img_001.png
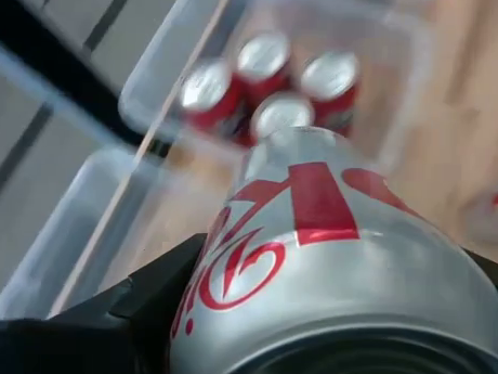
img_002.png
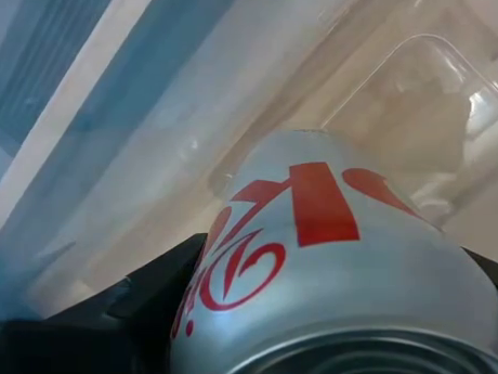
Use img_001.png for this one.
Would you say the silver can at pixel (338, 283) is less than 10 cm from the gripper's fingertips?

yes

